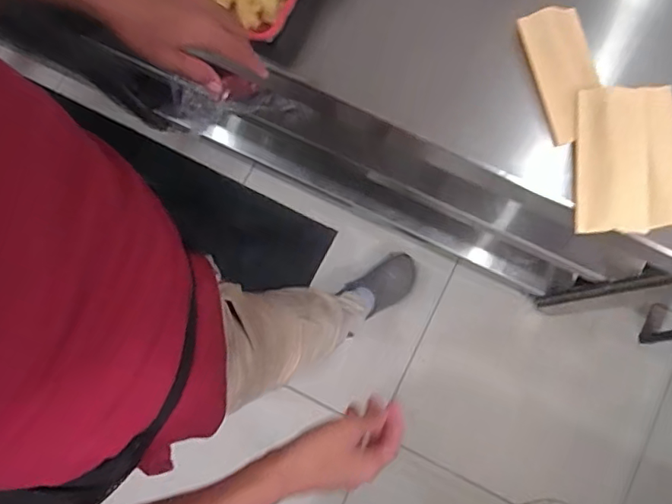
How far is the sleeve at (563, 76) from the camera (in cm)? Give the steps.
Opposite edges: (531, 13), (573, 142)
True size: about 15.5 cm
Apparent size = sqrt((573 - 531)^2 + (142 - 13)^2) = 136 px
Focal length: about 530 px
Depth = focal length * true size / apparent size = 530 * 15.5 / 136 = 60.4 cm
